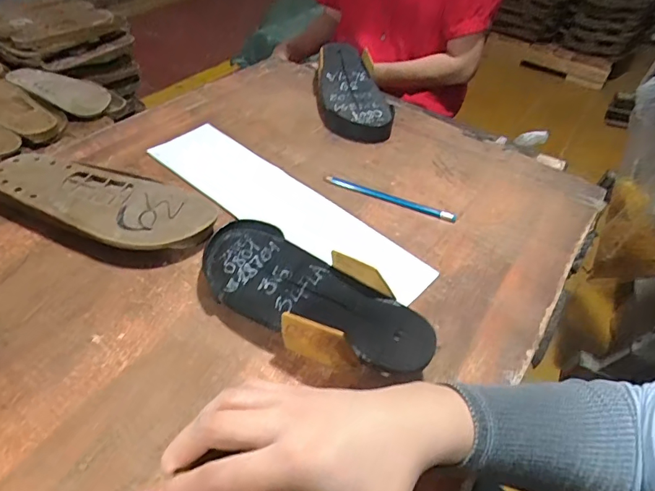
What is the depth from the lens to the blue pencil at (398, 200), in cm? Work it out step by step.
Edges: (325, 178), (456, 219)
True size across the view ~ 17.3 cm
Size in the image = sqrt((456 - 325)**2 + (219 - 178)**2) = 137 px
Focal length ~ 450 px
Depth = focal length * true size / size in the image = 450 * 17.3 / 137 = 56.8 cm
